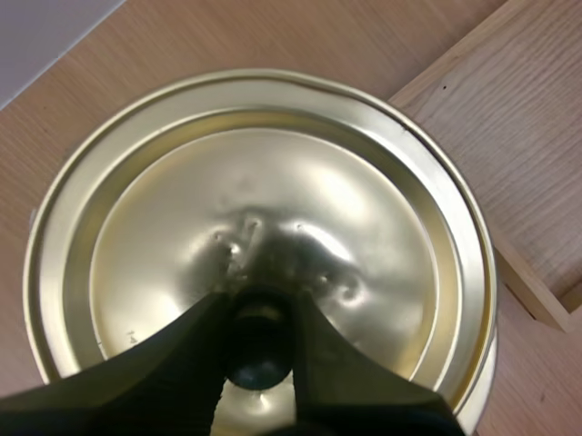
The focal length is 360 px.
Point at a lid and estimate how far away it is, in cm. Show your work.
Location: (235, 179)
Edges: (38, 215), (491, 251)
Size in the image = sqrt((491 - 38)**2 + (251 - 215)**2) = 454 px
Actual size ~ 16.3 cm
Depth = focal length * actual size / size in the image = 360 * 16.3 / 454 = 12.9 cm
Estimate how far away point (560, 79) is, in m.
0.201
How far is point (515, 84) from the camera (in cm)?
20.2
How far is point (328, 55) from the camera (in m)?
0.210
